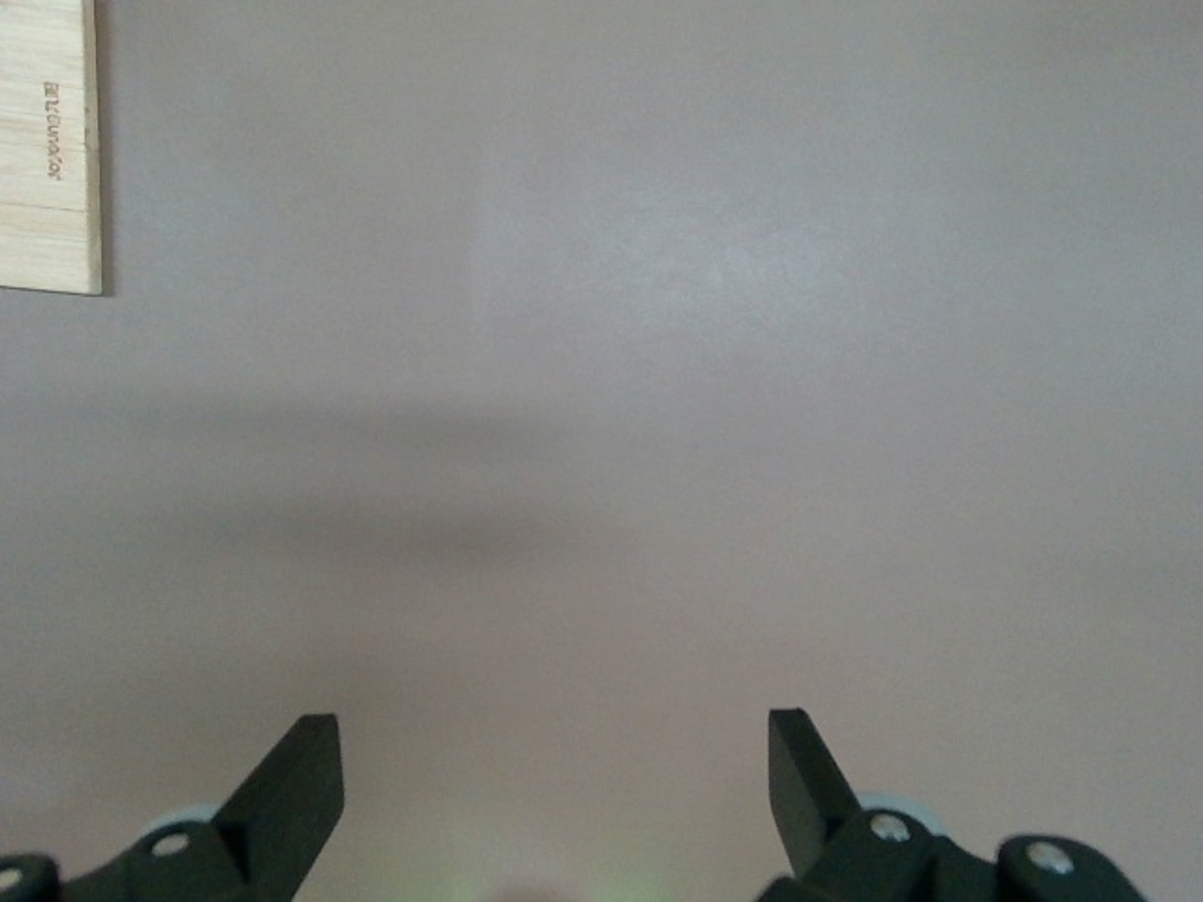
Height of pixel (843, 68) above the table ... 0.0 centimetres
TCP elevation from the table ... 46.4 centimetres
